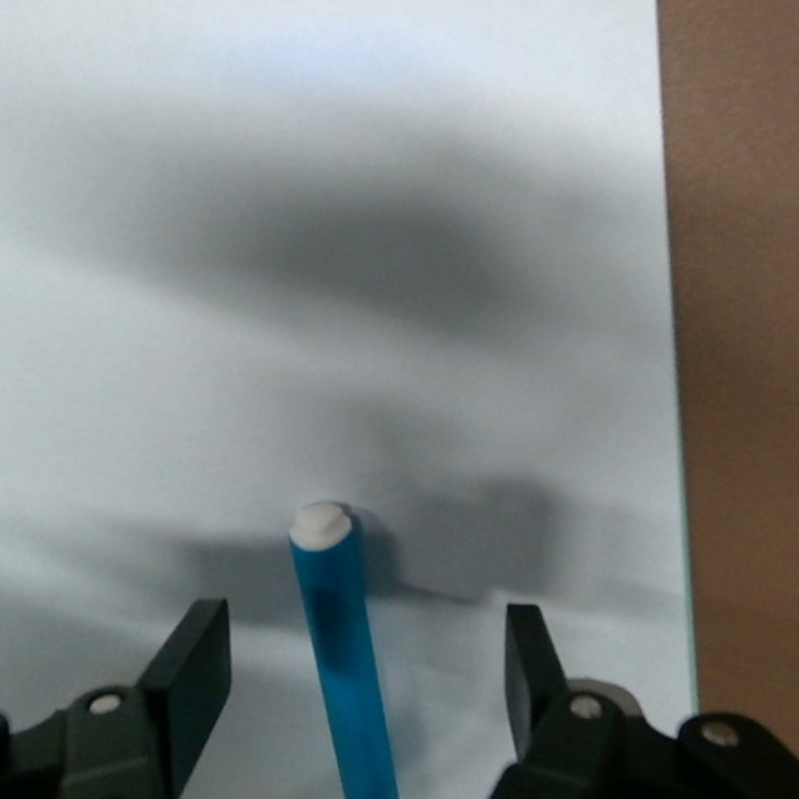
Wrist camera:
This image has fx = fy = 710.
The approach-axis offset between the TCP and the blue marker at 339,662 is 13 mm.
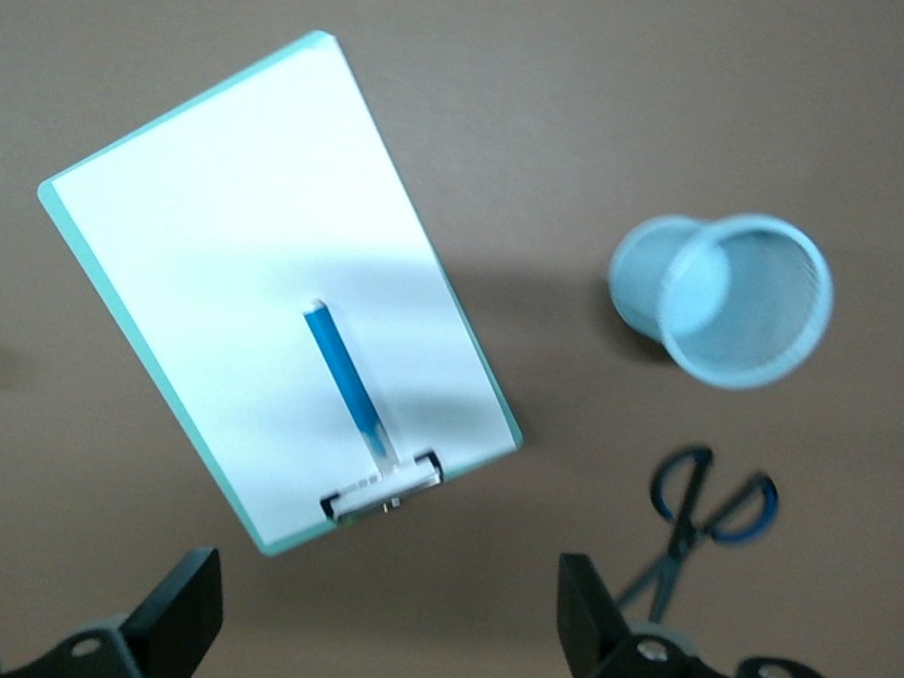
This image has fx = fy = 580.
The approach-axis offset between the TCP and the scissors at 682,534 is 265 mm.
